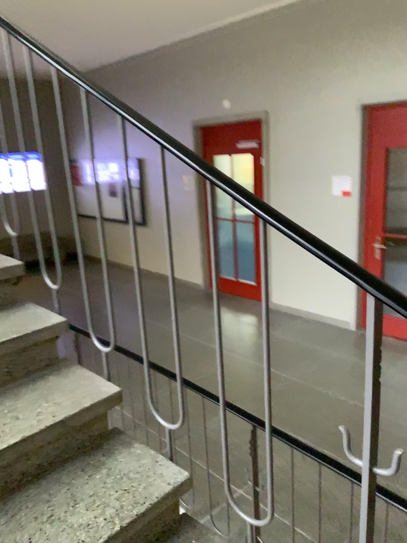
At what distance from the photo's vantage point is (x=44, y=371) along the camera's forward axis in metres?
1.54

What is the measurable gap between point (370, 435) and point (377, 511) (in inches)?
41.9

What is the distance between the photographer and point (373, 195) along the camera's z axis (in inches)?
187

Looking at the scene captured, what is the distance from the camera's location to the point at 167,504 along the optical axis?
3.95 feet

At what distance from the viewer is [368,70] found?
4414 mm

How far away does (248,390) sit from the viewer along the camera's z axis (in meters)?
4.05

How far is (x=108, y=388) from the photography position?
138cm

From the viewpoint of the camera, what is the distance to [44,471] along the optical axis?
1272 mm

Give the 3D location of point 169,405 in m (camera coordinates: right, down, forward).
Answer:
(-0.20, 0.86, 2.79)

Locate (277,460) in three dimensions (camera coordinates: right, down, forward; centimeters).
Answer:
(48, 125, 291)

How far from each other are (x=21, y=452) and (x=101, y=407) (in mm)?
244

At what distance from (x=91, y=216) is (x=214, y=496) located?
204 centimetres

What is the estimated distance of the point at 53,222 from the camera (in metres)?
1.60

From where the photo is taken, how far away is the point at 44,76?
1.44m

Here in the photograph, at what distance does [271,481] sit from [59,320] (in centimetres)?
161

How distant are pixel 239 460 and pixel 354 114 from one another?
11.5 ft

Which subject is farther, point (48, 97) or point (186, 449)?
point (186, 449)

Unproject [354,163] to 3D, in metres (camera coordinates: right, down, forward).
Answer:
(1.59, -1.07, 4.74)

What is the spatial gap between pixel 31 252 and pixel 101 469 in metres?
0.90
